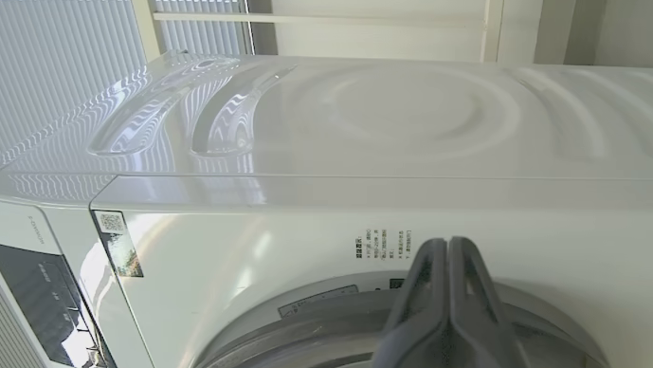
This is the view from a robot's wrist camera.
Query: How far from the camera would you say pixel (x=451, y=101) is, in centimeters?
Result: 54.5 cm
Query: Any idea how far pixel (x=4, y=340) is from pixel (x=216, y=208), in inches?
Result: 72.6 in
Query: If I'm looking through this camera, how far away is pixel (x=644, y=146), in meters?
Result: 0.409 m
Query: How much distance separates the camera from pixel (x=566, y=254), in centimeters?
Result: 36.0 cm
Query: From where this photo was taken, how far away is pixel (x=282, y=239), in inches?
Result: 15.6 in
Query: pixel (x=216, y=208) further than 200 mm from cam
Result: yes
